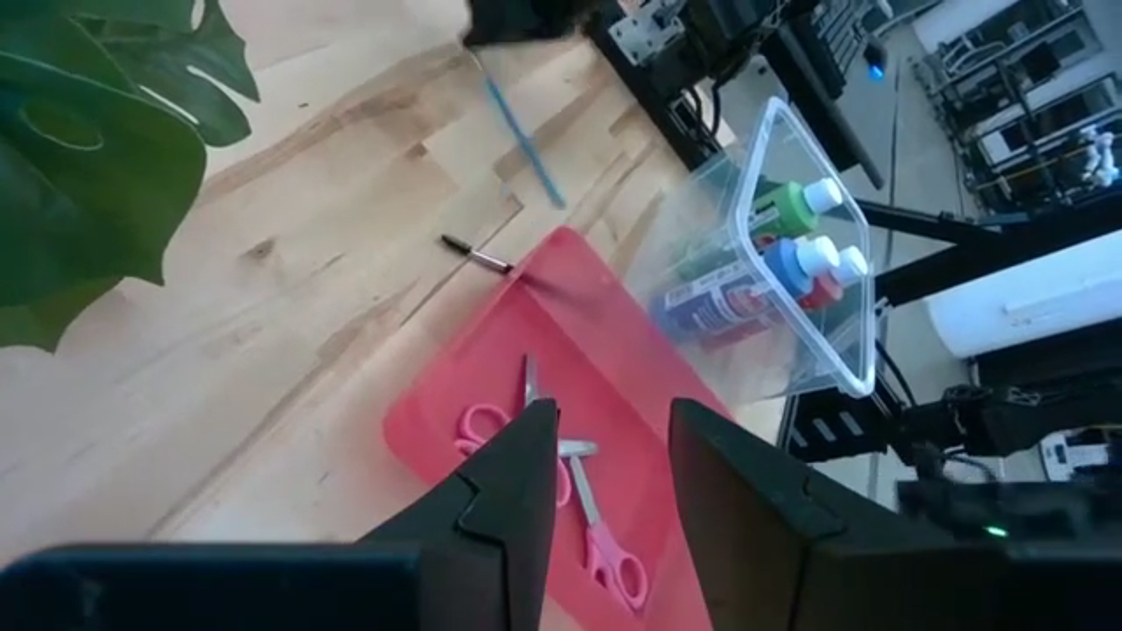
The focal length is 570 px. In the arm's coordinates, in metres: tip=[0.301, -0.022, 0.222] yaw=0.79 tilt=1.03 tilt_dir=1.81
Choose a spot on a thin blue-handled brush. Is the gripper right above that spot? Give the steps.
Thin blue-handled brush: at (523, 130)
Spot straight below the gripper: (269, 529)
Offset right in the picture: about 0.136 m
Offset up in the picture: about 0.344 m
Picture right, in the arm's axes = (cos(yaw), sin(yaw)) = (cos(0.79), sin(0.79)) = (0.704, 0.710)
Picture up, in the arm's axes = (-sin(yaw), cos(yaw)) = (-0.710, 0.704)
Move = offset right * picture right + offset up * picture up = 0.136 * (0.704, 0.710) + 0.344 * (-0.710, 0.704) = (-0.148, 0.339) m
Target = tip + move = (0.301, -0.022) + (-0.148, 0.339) = (0.153, 0.317) m
Length of the move = sqrt((-0.148)^2 + 0.339^2) = 0.370 m
Lined up (within 0.02 m)? 0.370 >= 0.02, so no
